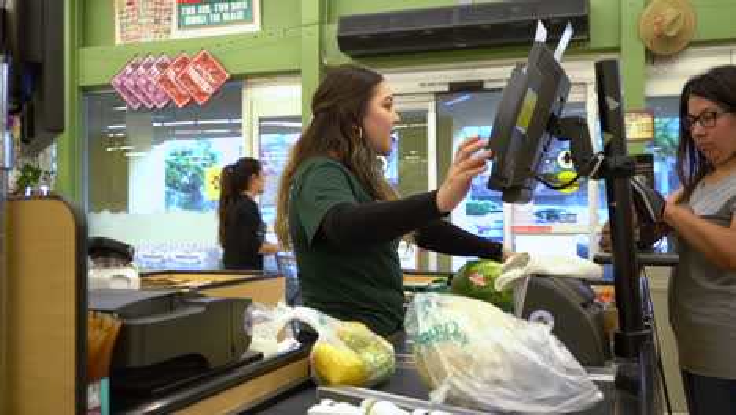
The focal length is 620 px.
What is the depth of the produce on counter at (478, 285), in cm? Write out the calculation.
Opposite edges: (450, 280), (514, 301)
Real size ~ 15.9 cm
Apparent size = sqrt((514 - 450)**2 + (301 - 280)**2) = 67 px
Depth = focal length * real size / apparent size = 620 * 15.9 / 67 = 147.1 cm
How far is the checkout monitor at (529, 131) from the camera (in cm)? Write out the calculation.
Opposite edges: (551, 51), (501, 198)
Real size ~ 27.4 cm
Apparent size = sqrt((551 - 501)**2 + (198 - 51)**2) = 155 px
Depth = focal length * real size / apparent size = 620 * 27.4 / 155 = 109.6 cm
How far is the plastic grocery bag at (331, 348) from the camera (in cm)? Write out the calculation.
Opposite edges: (248, 324), (394, 369)
Real size ~ 25.8 cm
Apparent size = sqrt((394 - 248)**2 + (369 - 324)**2) = 153 px
Depth = focal length * real size / apparent size = 620 * 25.8 / 153 = 104.5 cm
